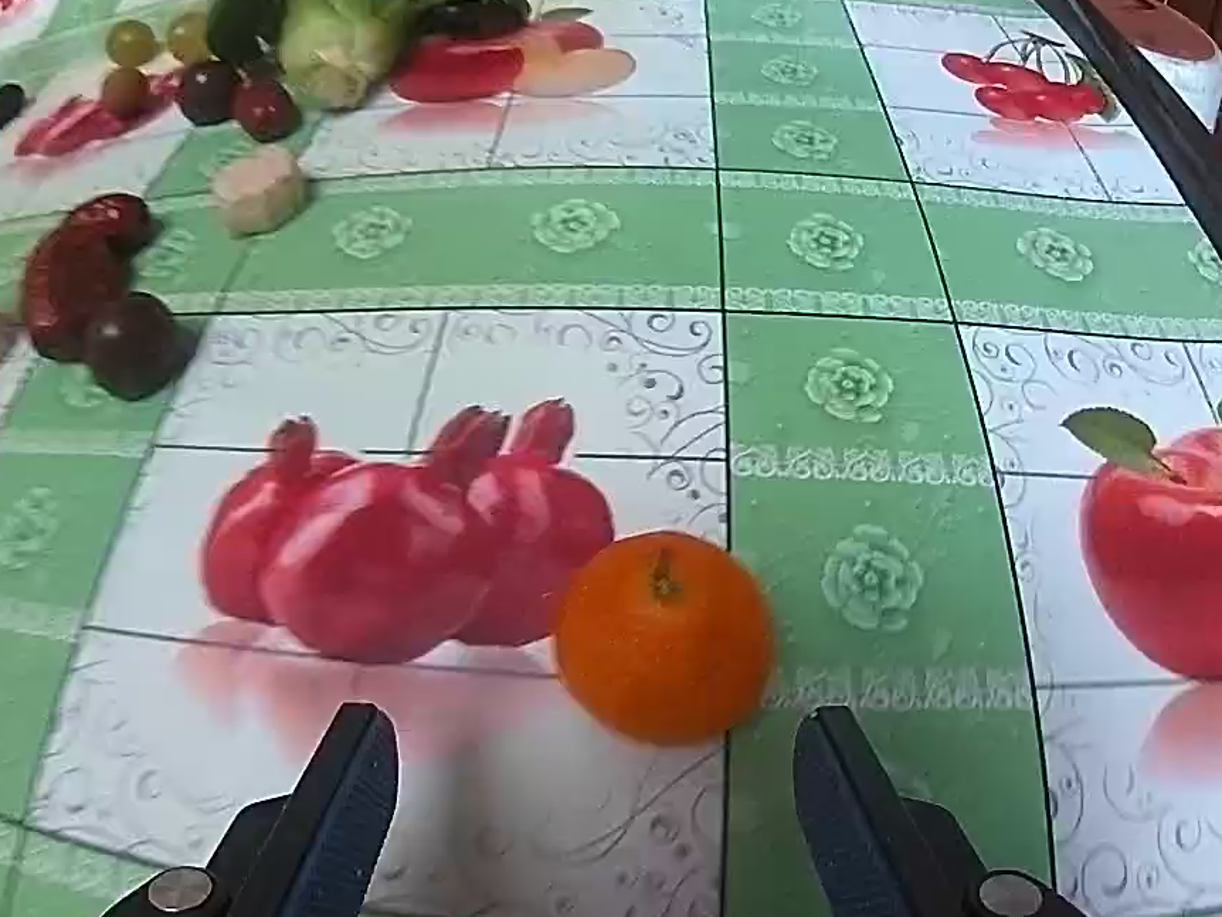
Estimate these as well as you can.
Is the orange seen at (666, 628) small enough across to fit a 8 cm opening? yes
